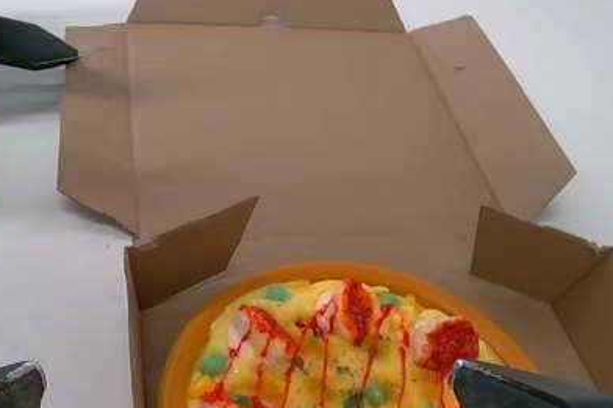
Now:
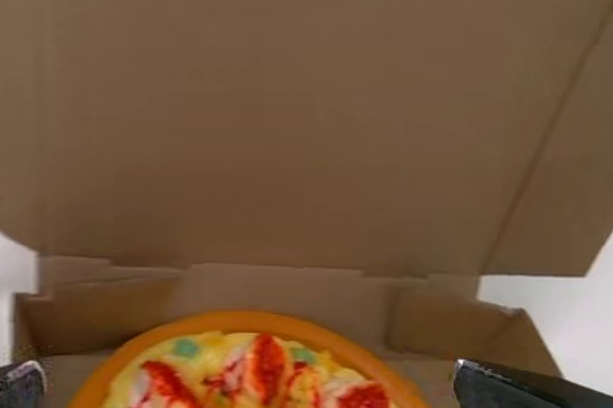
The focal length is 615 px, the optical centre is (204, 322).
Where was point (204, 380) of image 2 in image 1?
[297, 323]
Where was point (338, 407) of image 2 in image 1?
[429, 342]
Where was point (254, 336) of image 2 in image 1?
[341, 283]
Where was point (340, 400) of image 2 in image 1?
[430, 336]
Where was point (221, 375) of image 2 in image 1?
[313, 319]
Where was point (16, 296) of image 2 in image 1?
[126, 249]
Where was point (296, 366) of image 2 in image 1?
[383, 308]
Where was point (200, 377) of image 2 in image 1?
[294, 319]
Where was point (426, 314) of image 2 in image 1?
[508, 257]
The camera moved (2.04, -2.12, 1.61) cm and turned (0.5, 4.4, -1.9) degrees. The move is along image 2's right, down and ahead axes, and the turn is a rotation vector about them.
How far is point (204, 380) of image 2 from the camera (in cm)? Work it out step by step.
Match in image 1: (297, 323)
Lens distortion: small
Corrected for the turn = (297, 323) rotated by (-0.5, -4.4, 1.9) degrees = (249, 331)
Disparity in y = 331 - 380 = -49 px
Pixels from centre = 331 - 322 = 9 px
Depth = (focal length × move down - pixels from centre × move ahead) / disparity = (615 × (-2.12) - 9 × 1.61) / (-49) = (-1303.8 - 14.49) / (-49) = -1318.29 / (-49) = 26.9 cm
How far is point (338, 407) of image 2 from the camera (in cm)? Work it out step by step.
Match in image 1: (429, 342)
Lens distortion: small
Corrected for the turn = (429, 342) rotated by (-0.5, -4.4, 1.9) degrees = (376, 353)
Disparity in y = 353 - 407 = -54 px
Pixels from centre = 353 - 322 = 31 px
Depth = (focal length × move down - pixels from centre × move ahead) / disparity = (615 × (-2.12) - 31 × 1.61) / (-54) = (-1303.8 - 49.91) / (-54) = -1353.71 / (-54) = 25.1 cm
